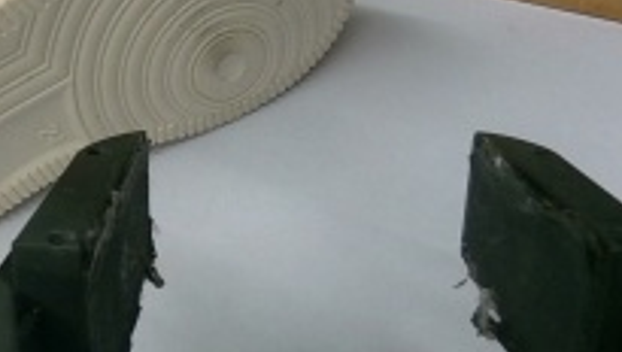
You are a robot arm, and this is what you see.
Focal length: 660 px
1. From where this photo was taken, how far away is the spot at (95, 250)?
2.8 inches
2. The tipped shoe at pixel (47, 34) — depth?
5.7 inches
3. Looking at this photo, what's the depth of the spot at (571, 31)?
8.3 inches
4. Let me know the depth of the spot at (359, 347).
5.9 inches
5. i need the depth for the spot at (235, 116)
7.6 inches
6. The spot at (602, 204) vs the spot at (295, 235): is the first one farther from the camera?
Nope
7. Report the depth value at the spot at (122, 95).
6.6 inches
